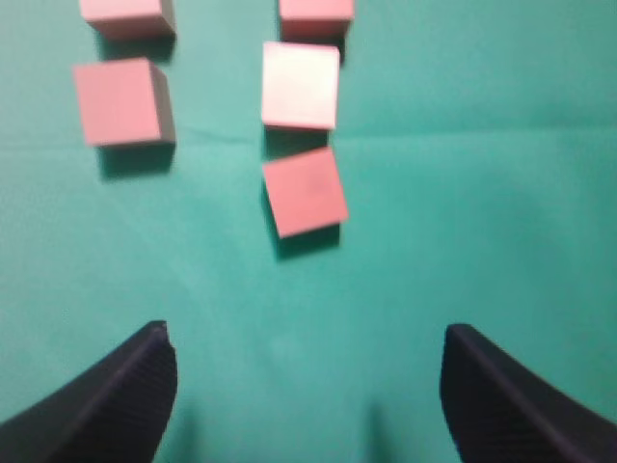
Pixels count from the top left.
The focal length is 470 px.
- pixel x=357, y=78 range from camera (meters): 0.22
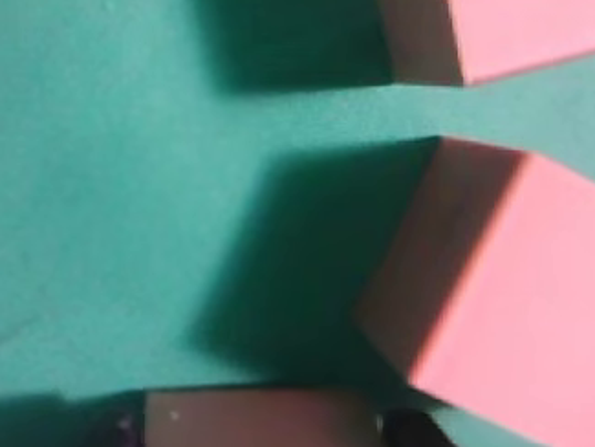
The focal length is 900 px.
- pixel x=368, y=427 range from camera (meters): 0.12
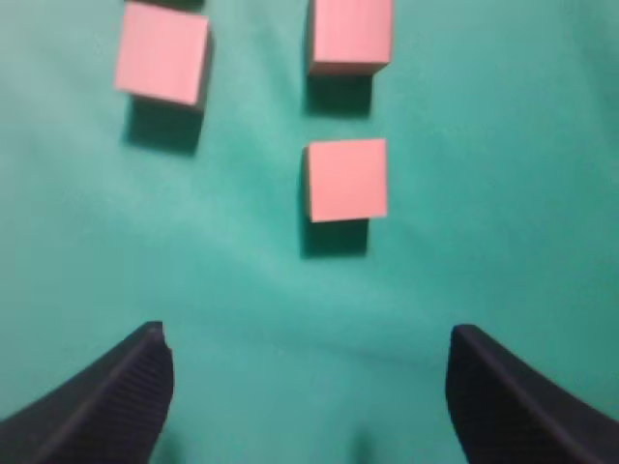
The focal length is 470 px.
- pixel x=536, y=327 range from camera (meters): 0.23
